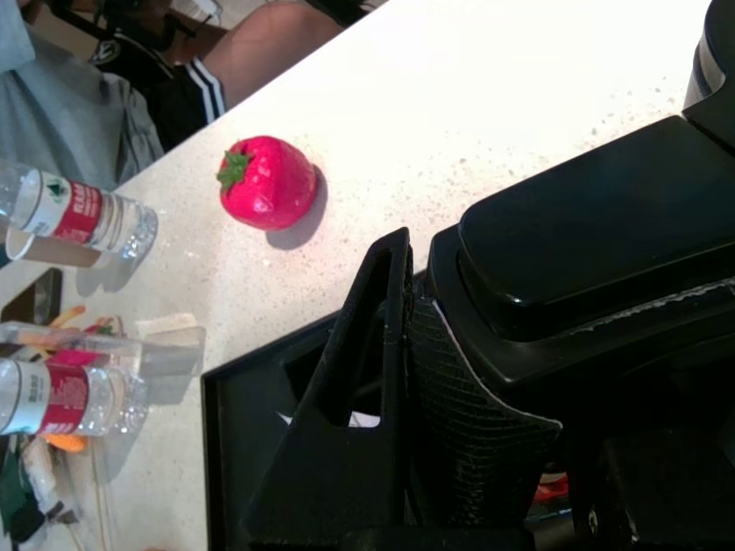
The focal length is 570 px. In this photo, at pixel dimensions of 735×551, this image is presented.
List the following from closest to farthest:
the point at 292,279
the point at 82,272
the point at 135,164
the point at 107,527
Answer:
1. the point at 292,279
2. the point at 107,527
3. the point at 82,272
4. the point at 135,164

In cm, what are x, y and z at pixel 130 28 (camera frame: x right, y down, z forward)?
(-42.4, -44.7, 107.6)

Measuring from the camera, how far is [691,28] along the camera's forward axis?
302 millimetres

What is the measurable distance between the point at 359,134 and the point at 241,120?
175 mm

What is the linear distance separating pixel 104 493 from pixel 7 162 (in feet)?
1.122

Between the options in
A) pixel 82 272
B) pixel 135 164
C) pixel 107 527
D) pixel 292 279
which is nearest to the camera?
pixel 292 279

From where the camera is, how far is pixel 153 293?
0.632 metres

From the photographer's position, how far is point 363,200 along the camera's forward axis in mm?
449

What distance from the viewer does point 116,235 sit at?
0.636 metres

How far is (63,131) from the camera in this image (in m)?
0.972

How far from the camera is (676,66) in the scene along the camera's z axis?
30.3cm

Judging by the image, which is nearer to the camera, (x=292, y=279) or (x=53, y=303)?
(x=292, y=279)

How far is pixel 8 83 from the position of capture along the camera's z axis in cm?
91.9

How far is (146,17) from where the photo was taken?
3.522 feet

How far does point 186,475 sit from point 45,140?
2.287 ft

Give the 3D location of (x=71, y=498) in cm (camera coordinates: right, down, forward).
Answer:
(-31.8, 24.2, 64.5)

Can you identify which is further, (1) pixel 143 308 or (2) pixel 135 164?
(2) pixel 135 164

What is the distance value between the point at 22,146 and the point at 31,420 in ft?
1.960

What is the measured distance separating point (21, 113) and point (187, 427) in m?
0.667

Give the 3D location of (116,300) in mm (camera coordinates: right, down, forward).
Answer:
(-286, 29, 683)

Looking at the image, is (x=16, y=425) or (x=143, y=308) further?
(x=143, y=308)

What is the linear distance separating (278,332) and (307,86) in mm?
224

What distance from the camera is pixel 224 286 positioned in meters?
0.548
